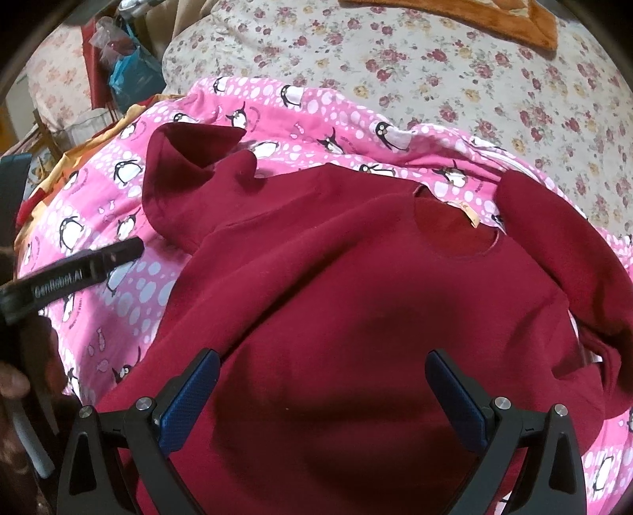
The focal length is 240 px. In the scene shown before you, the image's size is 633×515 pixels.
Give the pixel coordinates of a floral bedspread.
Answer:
(454, 63)

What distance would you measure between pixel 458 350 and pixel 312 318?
10.0 cm

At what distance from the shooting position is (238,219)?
0.190m

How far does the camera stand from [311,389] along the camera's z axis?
127 mm

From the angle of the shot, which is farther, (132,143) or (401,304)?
(132,143)

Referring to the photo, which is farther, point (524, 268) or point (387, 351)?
point (524, 268)

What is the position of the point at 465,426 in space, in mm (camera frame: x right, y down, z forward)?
(53, 53, 65)

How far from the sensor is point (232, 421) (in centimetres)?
11.4

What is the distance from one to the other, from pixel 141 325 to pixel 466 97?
0.481m

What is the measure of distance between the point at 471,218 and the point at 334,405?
0.224m

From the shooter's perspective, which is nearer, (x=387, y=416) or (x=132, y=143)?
(x=387, y=416)

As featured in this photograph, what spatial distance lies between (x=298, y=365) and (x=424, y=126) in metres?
0.295

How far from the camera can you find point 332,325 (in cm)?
15.0

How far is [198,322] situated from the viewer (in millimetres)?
136

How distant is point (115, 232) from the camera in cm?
25.1

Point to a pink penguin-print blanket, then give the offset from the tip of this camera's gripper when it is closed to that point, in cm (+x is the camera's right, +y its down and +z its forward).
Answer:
(316, 106), offset (-0.4, -30.3, 17.6)

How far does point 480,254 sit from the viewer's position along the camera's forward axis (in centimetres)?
18.9

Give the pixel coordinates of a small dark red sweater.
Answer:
[356, 285]

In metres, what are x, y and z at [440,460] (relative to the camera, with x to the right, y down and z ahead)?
(0.069, 0.101, 0.096)

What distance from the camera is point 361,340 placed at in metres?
0.145
